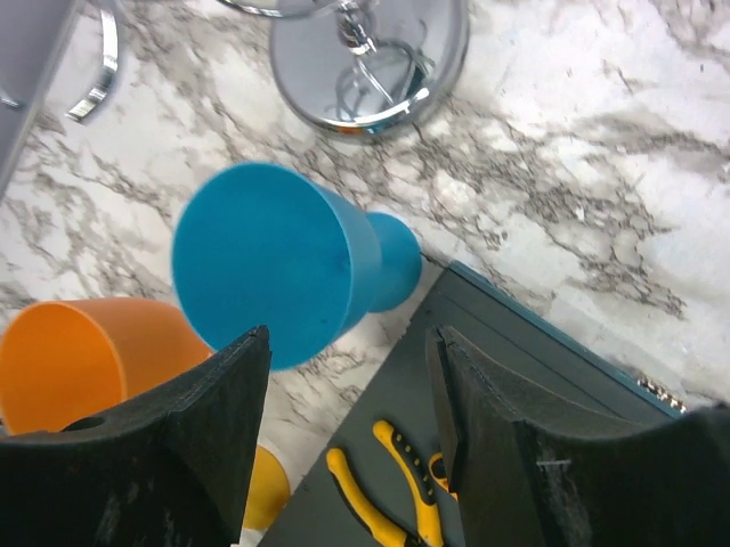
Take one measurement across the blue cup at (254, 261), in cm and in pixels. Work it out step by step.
Actual size ≈ 8.7 cm
Edge pixels: (178, 226), (366, 312)
Apparent size = √((366 − 178)² + (312 − 226)²) = 207 px
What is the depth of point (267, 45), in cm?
35.4
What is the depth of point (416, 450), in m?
0.287
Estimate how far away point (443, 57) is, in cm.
29.9
